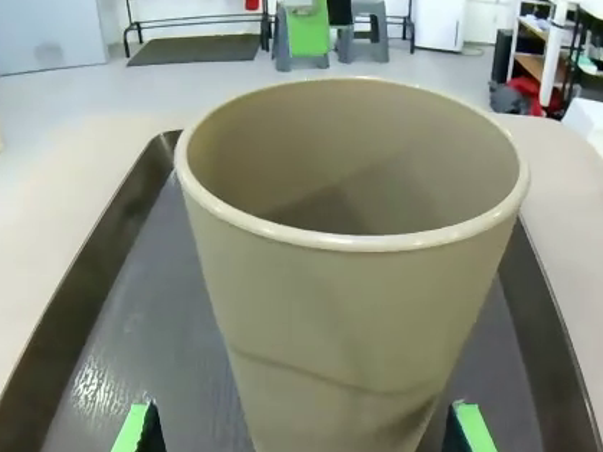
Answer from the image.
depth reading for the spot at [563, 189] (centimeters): 42
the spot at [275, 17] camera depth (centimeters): 328
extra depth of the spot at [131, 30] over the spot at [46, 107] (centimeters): 81
